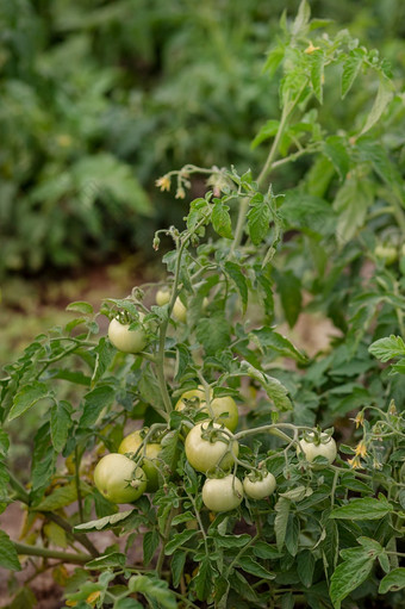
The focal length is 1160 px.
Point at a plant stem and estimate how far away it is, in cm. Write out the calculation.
Location: (50, 553)
Endpoints: (14, 547), (88, 560)
Apparent size = √((88 - 14)² + (560 - 547)²) = 75 px
True size ≈ 8.0 cm
Distance from the camera = focal length · true size / apparent size = 1160 · 8.0 / 75 = 123.7 cm
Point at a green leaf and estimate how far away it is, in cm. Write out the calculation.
Location: (351, 206)
Endpoints: (341, 244), (360, 179)
Apparent size = √((360 - 341)² + (244 - 179)²) = 68 px
True size ≈ 8.5 cm
Distance from the camera = focal length · true size / apparent size = 1160 · 8.5 / 68 = 145.0 cm
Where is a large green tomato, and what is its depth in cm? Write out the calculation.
Location: (217, 406)
Endpoints: (182, 395), (238, 417)
Apparent size = √((238 - 182)² + (417 - 395)²) = 60 px
True size ≈ 5.9 cm
Distance from the camera = focal length · true size / apparent size = 1160 · 5.9 / 60 = 114.1 cm
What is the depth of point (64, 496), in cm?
125.9
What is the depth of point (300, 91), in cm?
128.9
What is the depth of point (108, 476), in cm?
111.0
